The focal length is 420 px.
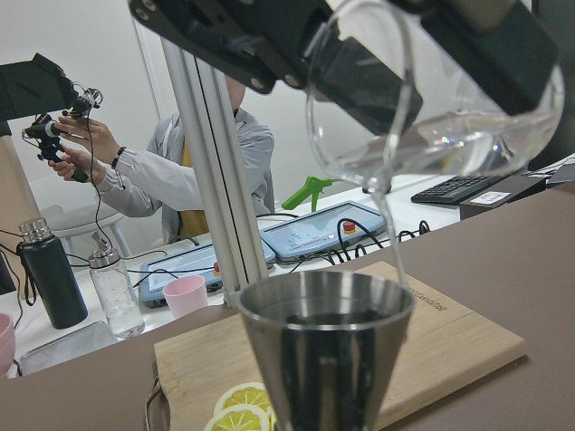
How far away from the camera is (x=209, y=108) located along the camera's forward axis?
51.4 cm

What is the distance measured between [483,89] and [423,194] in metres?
1.052

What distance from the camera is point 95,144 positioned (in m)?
1.078

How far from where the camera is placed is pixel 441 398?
36.7 cm

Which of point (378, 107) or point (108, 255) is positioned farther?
point (108, 255)

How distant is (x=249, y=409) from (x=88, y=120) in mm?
918

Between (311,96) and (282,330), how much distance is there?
9.7cm

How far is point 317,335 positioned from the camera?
14.0 cm

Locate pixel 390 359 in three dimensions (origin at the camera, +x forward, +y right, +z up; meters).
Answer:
(0.200, 0.049, -0.069)

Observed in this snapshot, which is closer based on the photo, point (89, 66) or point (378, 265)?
point (378, 265)

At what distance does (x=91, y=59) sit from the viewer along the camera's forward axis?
214.9cm

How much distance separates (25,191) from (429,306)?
986 mm

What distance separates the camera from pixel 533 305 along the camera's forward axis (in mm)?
468

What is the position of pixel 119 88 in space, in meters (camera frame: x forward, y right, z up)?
(2.226, -0.883, 0.671)

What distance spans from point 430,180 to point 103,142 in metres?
0.980

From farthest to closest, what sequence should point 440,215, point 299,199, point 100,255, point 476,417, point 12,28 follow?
1. point 12,28
2. point 299,199
3. point 440,215
4. point 100,255
5. point 476,417

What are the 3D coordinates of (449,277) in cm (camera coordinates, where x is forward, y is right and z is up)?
(56.2, 21.7, -8.3)

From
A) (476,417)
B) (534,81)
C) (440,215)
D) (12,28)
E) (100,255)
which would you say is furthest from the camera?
(12,28)

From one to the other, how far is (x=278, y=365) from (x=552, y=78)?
0.521 feet

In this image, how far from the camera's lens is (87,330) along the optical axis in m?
0.751

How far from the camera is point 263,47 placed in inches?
7.60

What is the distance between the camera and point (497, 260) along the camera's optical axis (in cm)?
58.2

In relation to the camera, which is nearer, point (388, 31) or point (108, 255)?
point (388, 31)
